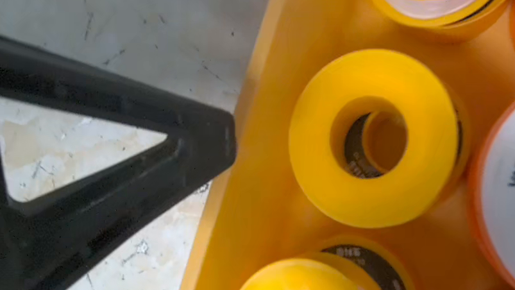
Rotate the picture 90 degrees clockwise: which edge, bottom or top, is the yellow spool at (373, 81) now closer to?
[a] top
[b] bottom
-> b
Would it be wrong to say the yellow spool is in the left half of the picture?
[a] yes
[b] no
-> a
